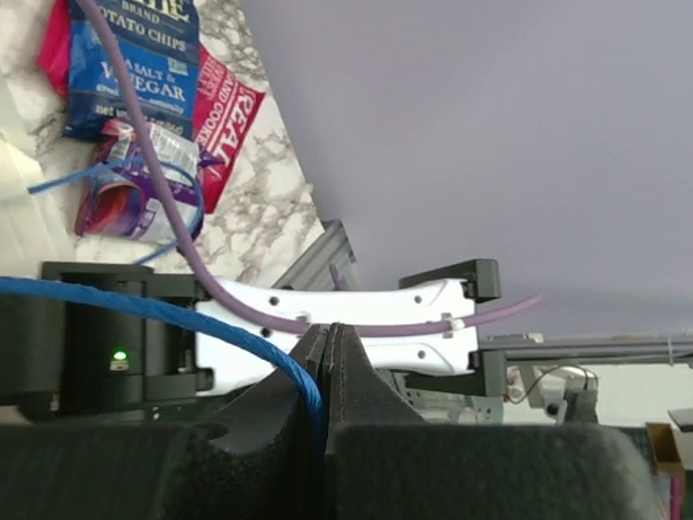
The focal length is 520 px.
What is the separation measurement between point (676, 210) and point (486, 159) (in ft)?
0.90

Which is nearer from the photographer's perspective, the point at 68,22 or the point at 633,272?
the point at 68,22

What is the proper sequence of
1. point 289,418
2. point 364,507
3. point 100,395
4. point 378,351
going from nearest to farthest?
point 364,507 → point 289,418 → point 100,395 → point 378,351

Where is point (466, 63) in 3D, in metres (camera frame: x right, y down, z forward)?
(0.169, -0.276, 0.726)

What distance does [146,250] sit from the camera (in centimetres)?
57.6

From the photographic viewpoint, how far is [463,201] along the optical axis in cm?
83.6

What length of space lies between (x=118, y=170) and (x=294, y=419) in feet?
1.56

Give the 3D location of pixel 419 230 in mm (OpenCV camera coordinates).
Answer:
(127, -51, 896)

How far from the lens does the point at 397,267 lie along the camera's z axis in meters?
0.96

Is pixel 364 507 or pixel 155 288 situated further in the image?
pixel 155 288

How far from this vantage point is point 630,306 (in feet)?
2.66

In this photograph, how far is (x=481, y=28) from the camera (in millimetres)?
696

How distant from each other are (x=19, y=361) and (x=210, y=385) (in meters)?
0.10

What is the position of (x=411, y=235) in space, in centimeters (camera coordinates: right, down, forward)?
(11.5, -4.2, 90.9)

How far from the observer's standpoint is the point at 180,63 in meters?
0.57

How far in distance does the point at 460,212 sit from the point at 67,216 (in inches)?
22.65

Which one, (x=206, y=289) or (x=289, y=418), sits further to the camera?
(x=206, y=289)

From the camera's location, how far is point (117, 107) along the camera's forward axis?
502 mm

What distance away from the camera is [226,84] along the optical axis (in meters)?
0.63

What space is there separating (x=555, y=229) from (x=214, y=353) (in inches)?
26.40

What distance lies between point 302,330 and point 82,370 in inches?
4.28

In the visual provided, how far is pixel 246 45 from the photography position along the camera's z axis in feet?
2.54

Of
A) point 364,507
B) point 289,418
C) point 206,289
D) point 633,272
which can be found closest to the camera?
point 364,507
